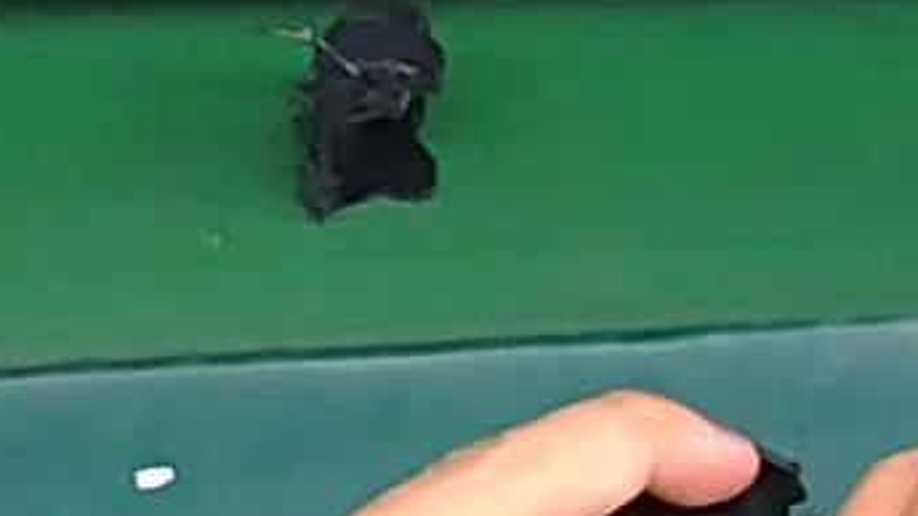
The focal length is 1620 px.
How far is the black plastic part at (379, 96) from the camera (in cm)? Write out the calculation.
Opposite edges: (375, 7), (361, 207)
Physical size ≈ 6.5 cm
Apparent size = √((375 − 361)² + (207 − 7)²) = 200 px
Depth = focal length × physical size / apparent size = 1620 × 6.5 / 200 = 52.6 cm
